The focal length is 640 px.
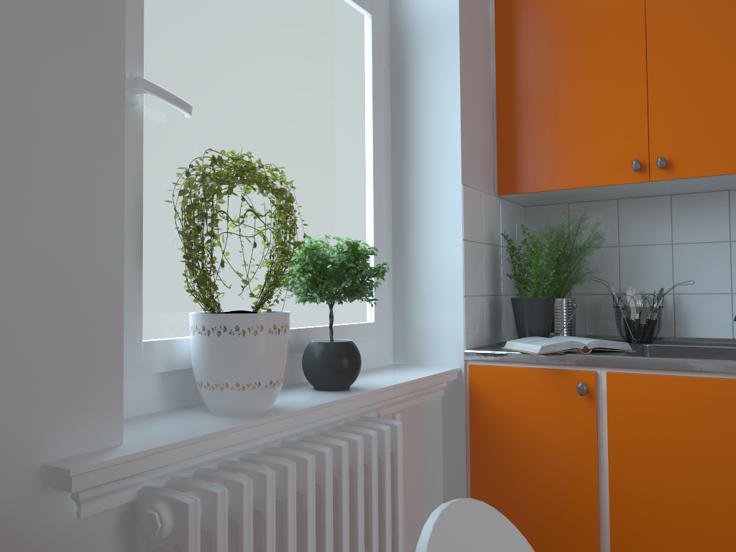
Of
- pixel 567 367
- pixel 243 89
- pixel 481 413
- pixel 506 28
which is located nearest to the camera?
pixel 243 89

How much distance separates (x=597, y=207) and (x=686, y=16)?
2.45 feet

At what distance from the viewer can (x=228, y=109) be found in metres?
1.55

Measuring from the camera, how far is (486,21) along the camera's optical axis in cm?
238

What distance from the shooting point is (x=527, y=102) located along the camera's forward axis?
2.32 m

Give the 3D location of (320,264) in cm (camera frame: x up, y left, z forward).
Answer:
(1, 7, 160)

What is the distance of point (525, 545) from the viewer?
0.67m

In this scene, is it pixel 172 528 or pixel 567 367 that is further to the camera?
pixel 567 367

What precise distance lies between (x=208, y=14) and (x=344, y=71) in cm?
59

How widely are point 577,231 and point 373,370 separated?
96 cm

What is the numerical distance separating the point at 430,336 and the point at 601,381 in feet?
1.83

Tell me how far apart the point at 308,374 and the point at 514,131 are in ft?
4.20

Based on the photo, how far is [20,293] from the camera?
0.92 metres

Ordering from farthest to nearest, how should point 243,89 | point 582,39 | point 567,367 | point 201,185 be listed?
point 582,39 → point 567,367 → point 243,89 → point 201,185

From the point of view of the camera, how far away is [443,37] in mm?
2173

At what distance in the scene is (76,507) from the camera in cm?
99

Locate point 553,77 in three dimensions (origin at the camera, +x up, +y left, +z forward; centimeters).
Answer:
(68, -73, 228)

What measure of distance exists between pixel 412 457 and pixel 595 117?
1304 millimetres

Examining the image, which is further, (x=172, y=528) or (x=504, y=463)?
(x=504, y=463)

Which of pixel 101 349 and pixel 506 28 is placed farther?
pixel 506 28

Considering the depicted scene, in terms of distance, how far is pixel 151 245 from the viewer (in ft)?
4.38

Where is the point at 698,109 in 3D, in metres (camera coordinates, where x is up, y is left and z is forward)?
(0.51, -1.11, 2.03)

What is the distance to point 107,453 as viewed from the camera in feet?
3.28
